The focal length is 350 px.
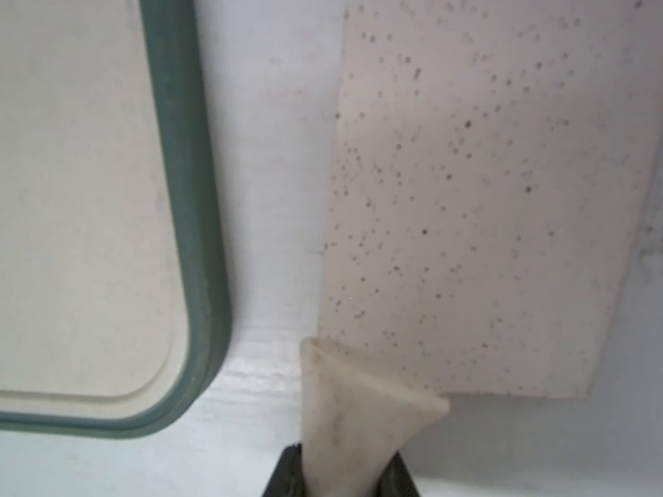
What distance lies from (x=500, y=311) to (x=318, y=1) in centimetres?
7.5

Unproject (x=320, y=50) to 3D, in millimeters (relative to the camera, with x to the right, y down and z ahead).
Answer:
(-2, -41, 80)

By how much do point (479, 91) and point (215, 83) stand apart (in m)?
0.058

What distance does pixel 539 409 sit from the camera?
0.088 meters

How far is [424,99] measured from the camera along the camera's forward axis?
0.243ft

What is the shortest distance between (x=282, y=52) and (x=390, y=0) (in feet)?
0.082

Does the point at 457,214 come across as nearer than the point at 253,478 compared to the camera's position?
Yes

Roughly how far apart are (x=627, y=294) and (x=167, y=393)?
11.9 cm

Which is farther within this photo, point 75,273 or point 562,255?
point 75,273

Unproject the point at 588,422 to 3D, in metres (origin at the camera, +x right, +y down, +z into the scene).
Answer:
(0.065, 0.041, 0.087)

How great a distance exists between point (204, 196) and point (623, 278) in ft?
0.312

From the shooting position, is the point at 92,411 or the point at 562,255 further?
the point at 92,411

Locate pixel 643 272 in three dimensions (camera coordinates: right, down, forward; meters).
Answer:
(0.071, 0.005, 0.080)

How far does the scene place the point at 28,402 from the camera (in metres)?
0.107

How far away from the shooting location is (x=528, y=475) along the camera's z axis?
0.092m

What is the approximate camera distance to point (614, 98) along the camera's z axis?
0.071 m

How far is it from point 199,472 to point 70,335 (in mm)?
55

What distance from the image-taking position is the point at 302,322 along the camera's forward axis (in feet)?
0.301

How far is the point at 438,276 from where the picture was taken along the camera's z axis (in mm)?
78

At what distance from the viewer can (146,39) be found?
8.1 centimetres

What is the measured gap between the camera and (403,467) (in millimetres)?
83
